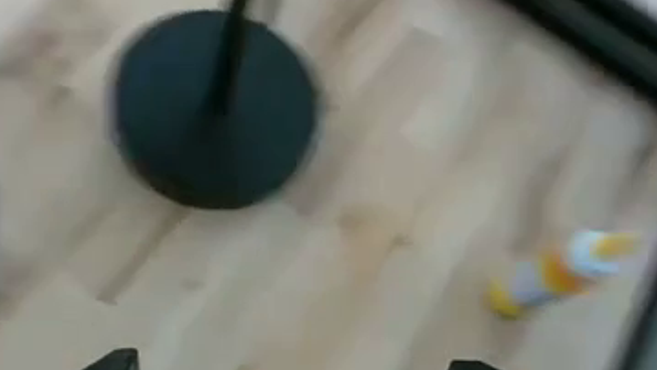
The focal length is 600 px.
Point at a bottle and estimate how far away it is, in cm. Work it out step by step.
Pixel: (553, 277)
Edge pixels: (551, 249), (574, 292)
Apparent size = √((574 − 551)² + (292 − 249)²) = 49 px
Physical size ≈ 3.1 cm
Distance = focal length × physical size ÷ apparent size = 600 × 3.1 ÷ 49 = 38.0 cm
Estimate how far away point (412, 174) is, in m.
0.46
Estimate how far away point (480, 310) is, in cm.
43.1
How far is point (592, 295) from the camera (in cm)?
45.3
